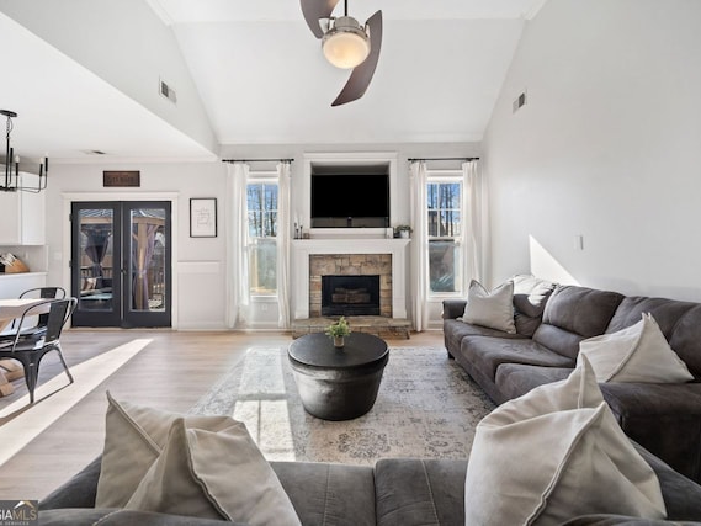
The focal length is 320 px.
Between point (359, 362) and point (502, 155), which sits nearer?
point (359, 362)

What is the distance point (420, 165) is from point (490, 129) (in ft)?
3.72

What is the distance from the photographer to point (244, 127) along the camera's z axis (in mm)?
4919

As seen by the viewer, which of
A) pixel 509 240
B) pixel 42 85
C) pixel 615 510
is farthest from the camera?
pixel 509 240

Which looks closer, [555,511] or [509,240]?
[555,511]

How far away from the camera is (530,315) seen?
3.10 m

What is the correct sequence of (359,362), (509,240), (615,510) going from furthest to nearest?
(509,240), (359,362), (615,510)

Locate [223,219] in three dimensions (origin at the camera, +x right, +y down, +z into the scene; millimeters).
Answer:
(-2011, -682, 5135)

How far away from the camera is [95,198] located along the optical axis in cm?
512

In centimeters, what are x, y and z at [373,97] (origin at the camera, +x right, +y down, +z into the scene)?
(33, -232, 452)

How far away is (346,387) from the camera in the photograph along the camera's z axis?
2.29 meters

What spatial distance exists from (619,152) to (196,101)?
4812 mm

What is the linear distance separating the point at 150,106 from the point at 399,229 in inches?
136

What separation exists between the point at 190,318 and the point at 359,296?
2.68 metres

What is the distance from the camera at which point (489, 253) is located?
197 inches

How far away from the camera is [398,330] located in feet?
15.2

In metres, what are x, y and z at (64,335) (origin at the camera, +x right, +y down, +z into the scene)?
(-4.21, 1.07, 4.80)

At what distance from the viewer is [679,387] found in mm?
1474

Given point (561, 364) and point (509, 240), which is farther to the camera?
point (509, 240)

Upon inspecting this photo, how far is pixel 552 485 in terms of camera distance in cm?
61

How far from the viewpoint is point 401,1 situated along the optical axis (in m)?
3.49

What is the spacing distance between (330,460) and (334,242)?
3.33m

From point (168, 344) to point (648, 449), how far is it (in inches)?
190
